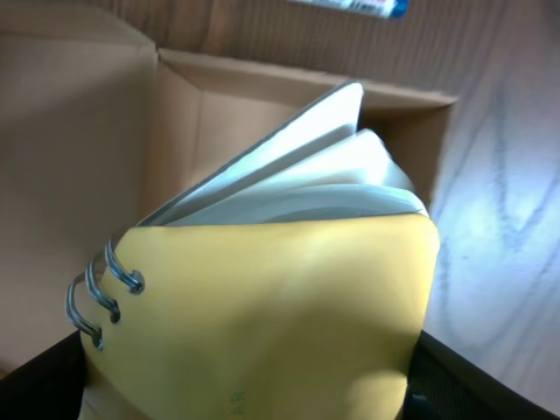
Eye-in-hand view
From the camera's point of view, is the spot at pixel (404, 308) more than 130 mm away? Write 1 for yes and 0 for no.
0
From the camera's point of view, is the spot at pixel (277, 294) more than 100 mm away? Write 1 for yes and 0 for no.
0
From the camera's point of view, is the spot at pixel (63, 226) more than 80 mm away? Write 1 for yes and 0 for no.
1
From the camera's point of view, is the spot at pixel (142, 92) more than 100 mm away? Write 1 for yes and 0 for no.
1
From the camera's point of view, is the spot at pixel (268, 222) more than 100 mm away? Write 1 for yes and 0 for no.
0
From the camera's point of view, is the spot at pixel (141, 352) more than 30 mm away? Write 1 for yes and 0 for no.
1
